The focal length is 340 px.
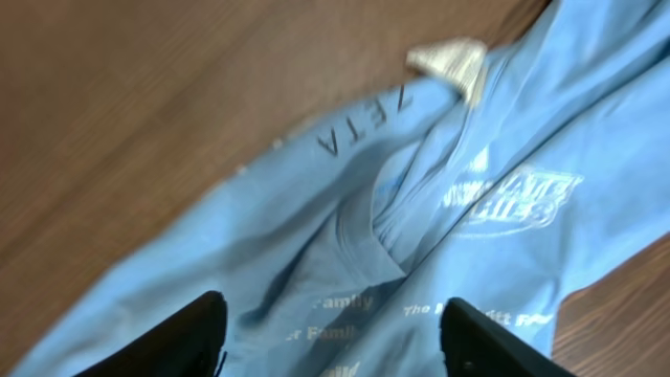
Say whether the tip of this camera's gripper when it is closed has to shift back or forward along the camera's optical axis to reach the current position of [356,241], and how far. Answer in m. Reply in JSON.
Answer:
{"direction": "forward", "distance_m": 0.125}

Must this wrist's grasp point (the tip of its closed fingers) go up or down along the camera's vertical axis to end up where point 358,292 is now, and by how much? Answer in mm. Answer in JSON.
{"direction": "down", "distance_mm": 33}

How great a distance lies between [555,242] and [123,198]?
0.923 ft

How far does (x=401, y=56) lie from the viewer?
21.3 cm

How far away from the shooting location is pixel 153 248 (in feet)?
0.726

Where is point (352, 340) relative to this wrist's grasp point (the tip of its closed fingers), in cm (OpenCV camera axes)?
(1.1, 6.4, 12.3)

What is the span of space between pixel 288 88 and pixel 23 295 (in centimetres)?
22.4

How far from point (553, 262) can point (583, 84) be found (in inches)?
4.46

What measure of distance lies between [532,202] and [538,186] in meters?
0.011

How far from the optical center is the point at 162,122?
21.7 centimetres

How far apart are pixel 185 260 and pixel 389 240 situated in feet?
0.438

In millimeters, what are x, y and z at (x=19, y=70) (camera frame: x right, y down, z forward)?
(-202, -76, 215)

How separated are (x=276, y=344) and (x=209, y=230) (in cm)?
8.7

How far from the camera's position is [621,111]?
0.209 metres

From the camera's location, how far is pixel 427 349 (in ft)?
0.721

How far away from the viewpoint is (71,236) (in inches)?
8.73

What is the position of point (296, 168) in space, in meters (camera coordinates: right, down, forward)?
(-0.025, -0.014, 0.218)

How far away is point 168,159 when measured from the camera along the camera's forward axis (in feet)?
0.716

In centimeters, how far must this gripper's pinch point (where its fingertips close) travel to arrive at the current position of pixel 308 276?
12.8

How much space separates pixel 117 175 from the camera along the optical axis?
21.9 centimetres

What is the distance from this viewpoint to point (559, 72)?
213mm

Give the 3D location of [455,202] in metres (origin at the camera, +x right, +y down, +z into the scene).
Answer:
(0.077, 0.008, 0.219)
